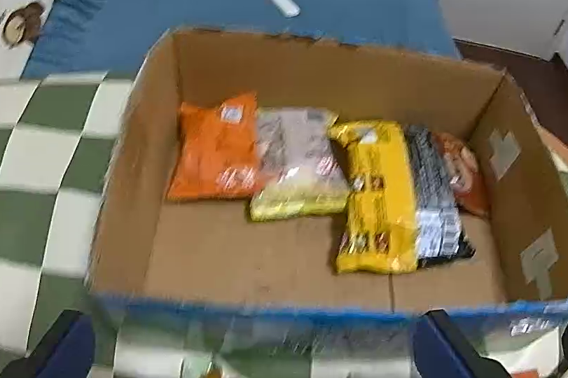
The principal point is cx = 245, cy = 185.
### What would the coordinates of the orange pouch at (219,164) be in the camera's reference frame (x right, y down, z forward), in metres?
(-0.022, -0.023, 0.357)

